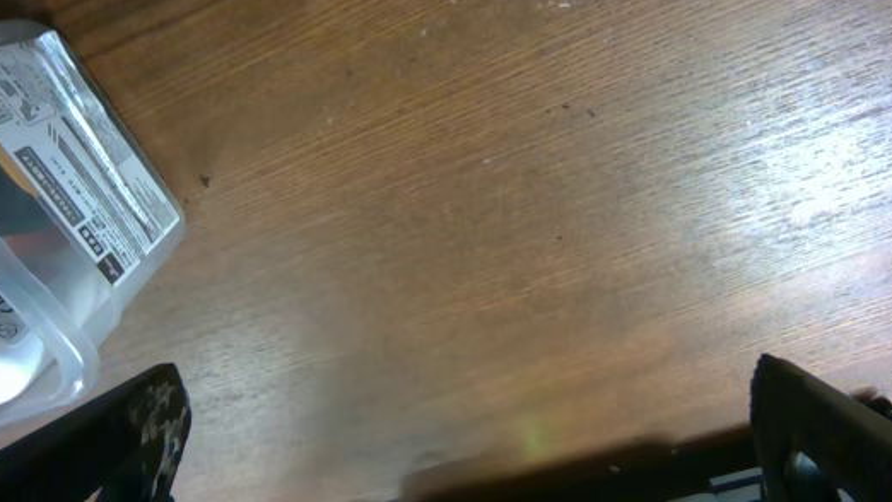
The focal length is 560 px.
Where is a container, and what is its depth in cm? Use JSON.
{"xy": [45, 217], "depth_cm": 18.8}
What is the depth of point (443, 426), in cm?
31.9
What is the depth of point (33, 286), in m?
0.169
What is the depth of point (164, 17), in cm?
22.6
